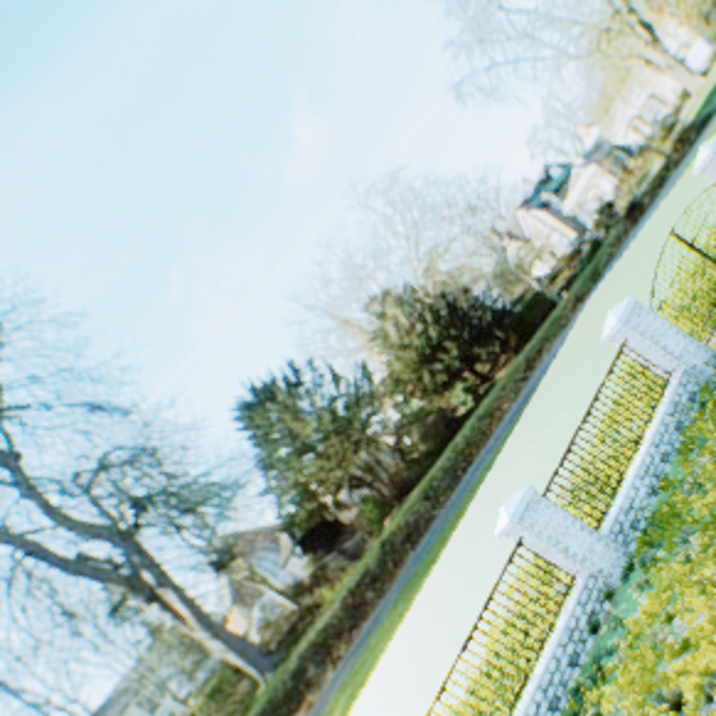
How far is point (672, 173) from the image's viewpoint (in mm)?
60246

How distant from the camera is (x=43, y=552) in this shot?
63061 millimetres

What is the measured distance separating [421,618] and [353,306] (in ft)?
107

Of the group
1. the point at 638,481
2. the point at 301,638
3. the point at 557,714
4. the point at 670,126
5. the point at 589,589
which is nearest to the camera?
the point at 557,714

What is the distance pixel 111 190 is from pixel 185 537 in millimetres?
26642

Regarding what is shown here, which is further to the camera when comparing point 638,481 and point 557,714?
point 638,481

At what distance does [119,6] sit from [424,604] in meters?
44.9

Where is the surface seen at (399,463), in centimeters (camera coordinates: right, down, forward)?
(380, 916, 6645)

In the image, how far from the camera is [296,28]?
6169 centimetres

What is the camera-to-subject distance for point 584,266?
63668mm

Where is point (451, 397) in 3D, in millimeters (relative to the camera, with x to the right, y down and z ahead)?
(8177, 3536, 66488)

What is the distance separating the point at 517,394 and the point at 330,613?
953 inches

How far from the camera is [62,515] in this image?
63611 millimetres

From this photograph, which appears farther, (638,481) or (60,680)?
(60,680)

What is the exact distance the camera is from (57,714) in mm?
60970

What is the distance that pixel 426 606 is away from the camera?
132ft

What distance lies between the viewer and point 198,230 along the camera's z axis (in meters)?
65.1

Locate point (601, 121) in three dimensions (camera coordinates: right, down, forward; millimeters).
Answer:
(18910, -17849, 60564)

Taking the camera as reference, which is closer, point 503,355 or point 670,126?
point 670,126

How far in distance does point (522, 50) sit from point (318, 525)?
40454mm

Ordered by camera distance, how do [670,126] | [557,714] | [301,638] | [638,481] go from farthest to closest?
[301,638] → [670,126] → [638,481] → [557,714]

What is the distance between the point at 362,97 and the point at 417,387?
22586 millimetres

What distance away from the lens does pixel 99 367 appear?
64899mm
